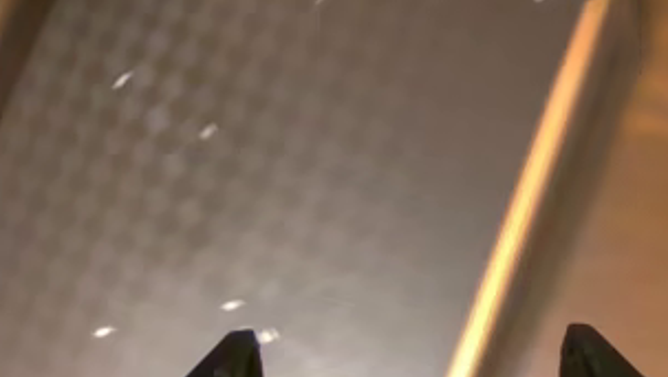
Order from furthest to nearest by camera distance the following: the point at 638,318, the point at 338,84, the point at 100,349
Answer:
the point at 100,349 > the point at 338,84 > the point at 638,318

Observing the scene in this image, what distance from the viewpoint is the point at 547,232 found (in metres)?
0.31

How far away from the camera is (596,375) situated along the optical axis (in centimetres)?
7.9

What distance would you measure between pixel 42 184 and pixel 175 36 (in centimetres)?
10.1

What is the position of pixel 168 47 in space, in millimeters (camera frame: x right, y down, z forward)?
(-82, -71, 366)

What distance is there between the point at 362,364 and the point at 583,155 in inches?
5.33

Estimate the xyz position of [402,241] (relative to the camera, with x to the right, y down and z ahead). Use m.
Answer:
(0.032, 0.023, 0.326)

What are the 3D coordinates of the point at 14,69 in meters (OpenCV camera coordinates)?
(-0.166, -0.063, 0.391)

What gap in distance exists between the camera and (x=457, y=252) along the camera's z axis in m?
0.32

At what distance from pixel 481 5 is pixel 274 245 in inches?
5.81

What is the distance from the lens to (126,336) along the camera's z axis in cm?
36.5

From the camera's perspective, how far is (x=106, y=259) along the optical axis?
1.214 ft

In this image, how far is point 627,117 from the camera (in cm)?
30.2

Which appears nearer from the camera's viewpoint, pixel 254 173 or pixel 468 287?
pixel 468 287

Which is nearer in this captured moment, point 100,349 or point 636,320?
point 636,320

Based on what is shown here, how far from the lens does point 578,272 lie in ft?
1.00

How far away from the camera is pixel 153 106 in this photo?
0.37m

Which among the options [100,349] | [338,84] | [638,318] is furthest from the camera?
[100,349]

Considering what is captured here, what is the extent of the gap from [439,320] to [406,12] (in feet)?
0.47

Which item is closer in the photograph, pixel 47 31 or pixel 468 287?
pixel 468 287

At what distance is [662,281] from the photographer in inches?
11.66

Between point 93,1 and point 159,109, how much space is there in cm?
7.1
